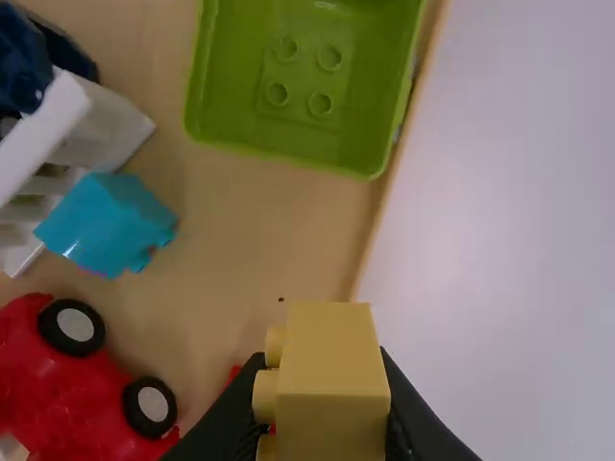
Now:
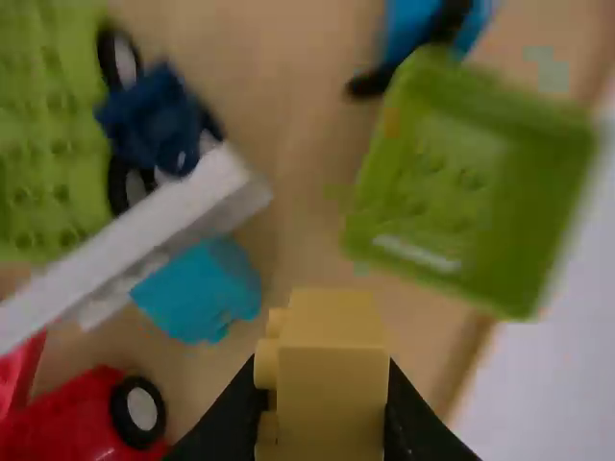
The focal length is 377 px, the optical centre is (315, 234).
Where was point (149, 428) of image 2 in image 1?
[87, 339]
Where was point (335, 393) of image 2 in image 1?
on the gripper
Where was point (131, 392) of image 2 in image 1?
[61, 312]
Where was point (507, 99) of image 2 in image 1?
out of view
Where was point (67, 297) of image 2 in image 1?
out of view
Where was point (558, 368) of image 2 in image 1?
[463, 235]
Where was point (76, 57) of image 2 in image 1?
out of view
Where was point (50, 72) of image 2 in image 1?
out of view
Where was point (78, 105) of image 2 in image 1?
out of view
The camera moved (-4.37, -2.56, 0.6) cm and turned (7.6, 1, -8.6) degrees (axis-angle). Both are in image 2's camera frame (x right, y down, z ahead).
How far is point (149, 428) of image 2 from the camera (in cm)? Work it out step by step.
In image 1: (87, 339)
Lens distortion: small
Without the rotation = (87, 339) rotated by (-7.6, -1, 8.6) degrees = (50, 358)
Parallax in x = 50 - 149 = -99 px
Pixels from centre = 50 - 315 = -265 px
Depth = (focal length * move right - pixels from centre * move ahead) / parallax = (377 * (-4.37) - (-265) * 0.6) / (-99) = (-1647.49 - (-159)) / (-99) = -1488.49 / (-99) = 15.0 cm
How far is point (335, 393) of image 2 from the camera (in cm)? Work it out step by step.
In image 1: it moves with the camera, so can't triangulate
Estimated depth: about 6.6 cm
